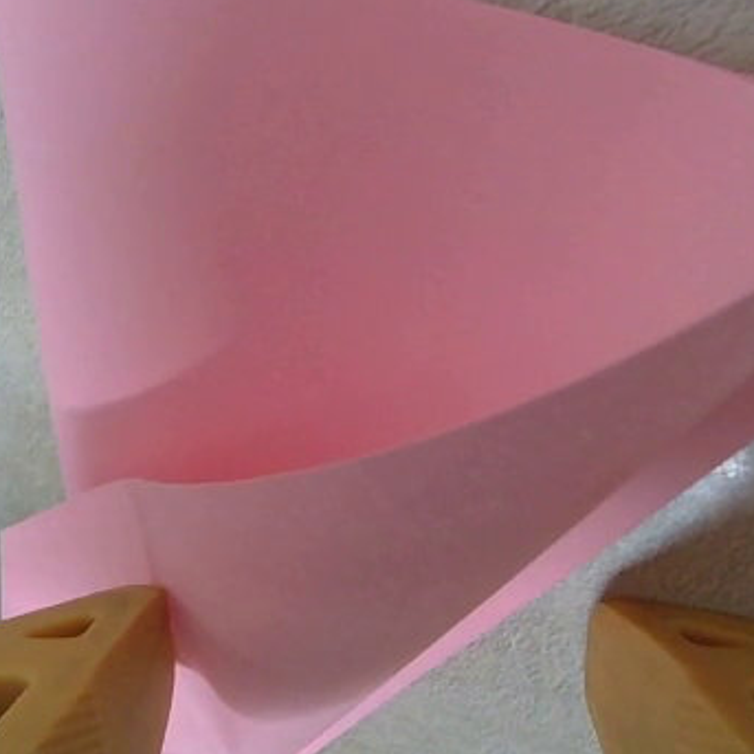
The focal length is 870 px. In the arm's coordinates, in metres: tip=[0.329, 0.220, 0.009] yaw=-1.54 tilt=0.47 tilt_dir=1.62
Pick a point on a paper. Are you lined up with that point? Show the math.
Paper: at (420, 282)
Going straight down, the gripper lands at: (394, 623)
Gap right in the image ≈ 0.002 m
Gap up in the image ≈ 0.041 m
Image right, in the arm's axes = (cos(yaw), sin(yaw)) = (cos(-1.54), sin(-1.54)) = (0.031, -1.000)
Image up, in the arm's axes = (-sin(yaw), cos(yaw)) = (1.000, 0.031)
Move = gap right × image right + gap up × image up = 0.002 × (0.031, -1.000) + 0.041 × (1.000, 0.031) = (0.041, -0.001) m
Goal = tip + move = (0.329, 0.220) + (0.041, -0.001) = (0.370, 0.219) m
Length of the move = √(0.041² + (-0.001)²) = 0.041 m
Lined up (within 0.02 m)? 0.041 ≥ 0.02, so no
